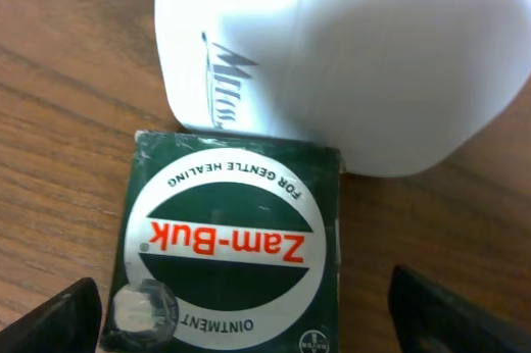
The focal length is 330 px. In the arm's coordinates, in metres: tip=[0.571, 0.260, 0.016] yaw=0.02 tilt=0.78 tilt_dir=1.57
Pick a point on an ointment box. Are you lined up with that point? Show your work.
Ointment box: at (232, 254)
Where the gripper would land if lowered straight down: (236, 303)
Gap right in the picture ≈ -0.002 m
Gap up in the picture ≈ 0.012 m
Picture right, in the arm's axes = (cos(yaw), sin(yaw)) = (cos(0.02), sin(0.02)) = (1.000, 0.020)
Picture up, in the arm's axes = (-sin(yaw), cos(yaw)) = (-0.020, 1.000)
Move = gap right × picture right + gap up × picture up = -0.002 × (1.000, 0.020) + 0.012 × (-0.020, 1.000) = (-0.002, 0.012) m
Target = tip + move = (0.571, 0.260) + (-0.002, 0.012) = (0.569, 0.272) m
Length of the move = √((-0.002)² + 0.012²) = 0.012 m
Lined up (within 0.02 m)? 0.012 < 0.02, so yes
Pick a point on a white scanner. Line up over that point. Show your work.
White scanner: at (361, 70)
Where the gripper would land if lowered straight down: (236, 303)
Gap right in the picture ≈ 0.029 m
Gap up in the picture ≈ 0.052 m
Picture right, in the arm's axes = (cos(yaw), sin(yaw)) = (cos(0.02), sin(0.02)) = (1.000, 0.020)
Picture up, in the arm's axes = (-sin(yaw), cos(yaw)) = (-0.020, 1.000)
Move = gap right × picture right + gap up × picture up = 0.029 × (1.000, 0.020) + 0.052 × (-0.020, 1.000) = (0.028, 0.053) m
Target = tip + move = (0.571, 0.260) + (0.028, 0.053) = (0.599, 0.313) m
Length of the move = √(0.028² + 0.053²) = 0.060 m
Lined up before moving (within 0.02 m)? 0.060 ≥ 0.02, so no
